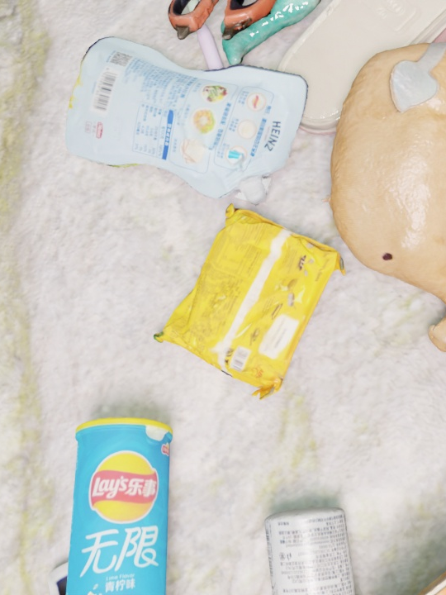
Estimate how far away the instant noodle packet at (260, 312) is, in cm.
58.4
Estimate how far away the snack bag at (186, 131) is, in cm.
61.9
